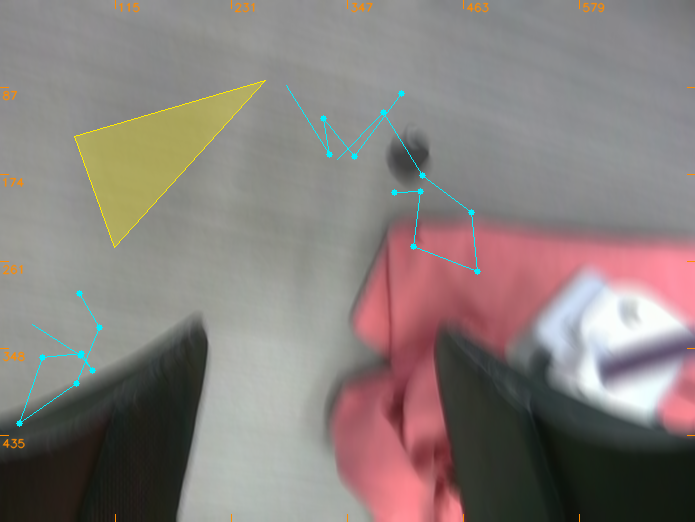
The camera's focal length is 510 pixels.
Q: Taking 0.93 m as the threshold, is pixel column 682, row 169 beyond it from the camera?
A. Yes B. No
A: B
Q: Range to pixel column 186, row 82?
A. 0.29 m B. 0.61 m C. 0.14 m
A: A
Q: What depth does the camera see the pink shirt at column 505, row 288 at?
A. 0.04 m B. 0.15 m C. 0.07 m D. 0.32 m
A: D
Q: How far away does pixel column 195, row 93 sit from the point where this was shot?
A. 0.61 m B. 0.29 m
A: B
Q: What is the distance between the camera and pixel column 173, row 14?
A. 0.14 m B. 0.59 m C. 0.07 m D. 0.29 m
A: D
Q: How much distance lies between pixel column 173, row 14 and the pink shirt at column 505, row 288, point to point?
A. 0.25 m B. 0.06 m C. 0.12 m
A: A
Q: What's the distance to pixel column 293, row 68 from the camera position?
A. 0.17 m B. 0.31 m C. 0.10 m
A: B
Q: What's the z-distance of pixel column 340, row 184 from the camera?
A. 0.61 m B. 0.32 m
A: B
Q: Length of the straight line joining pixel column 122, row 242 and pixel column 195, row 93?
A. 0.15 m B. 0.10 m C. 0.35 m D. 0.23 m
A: B
